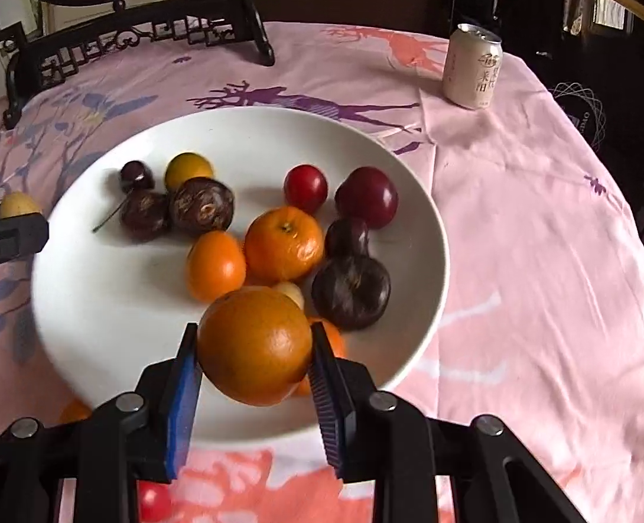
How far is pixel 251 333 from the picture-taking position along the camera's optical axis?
4.00 inches

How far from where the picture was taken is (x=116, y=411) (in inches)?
2.61

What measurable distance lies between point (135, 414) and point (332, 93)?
37.1 centimetres

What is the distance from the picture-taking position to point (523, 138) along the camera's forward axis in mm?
338

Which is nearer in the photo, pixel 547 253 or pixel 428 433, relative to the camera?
pixel 428 433

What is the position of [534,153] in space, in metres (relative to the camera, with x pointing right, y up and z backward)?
(0.225, 0.105, -0.318)

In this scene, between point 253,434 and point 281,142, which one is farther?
point 281,142

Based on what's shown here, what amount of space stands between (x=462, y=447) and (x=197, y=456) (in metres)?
0.138

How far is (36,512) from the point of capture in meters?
0.037

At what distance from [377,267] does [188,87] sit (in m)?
0.321

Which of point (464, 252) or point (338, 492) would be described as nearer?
point (338, 492)

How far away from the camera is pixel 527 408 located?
0.584 ft

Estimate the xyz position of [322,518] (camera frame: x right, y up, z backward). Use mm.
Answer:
(6, -124, -145)

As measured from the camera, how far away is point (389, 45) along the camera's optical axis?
0.477 m

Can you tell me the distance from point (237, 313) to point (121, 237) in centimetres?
16.6

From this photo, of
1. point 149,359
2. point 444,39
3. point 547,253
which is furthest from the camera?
point 444,39

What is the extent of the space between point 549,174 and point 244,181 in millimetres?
287

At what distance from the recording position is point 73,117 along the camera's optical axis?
0.330 m

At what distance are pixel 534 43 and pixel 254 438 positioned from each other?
2.804 m

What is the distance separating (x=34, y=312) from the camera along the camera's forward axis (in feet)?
0.501

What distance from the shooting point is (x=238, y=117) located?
277mm

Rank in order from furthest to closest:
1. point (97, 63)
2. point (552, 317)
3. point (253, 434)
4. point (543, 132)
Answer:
point (97, 63) → point (543, 132) → point (552, 317) → point (253, 434)

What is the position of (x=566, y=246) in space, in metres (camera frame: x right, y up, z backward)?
(0.204, 0.009, -0.251)
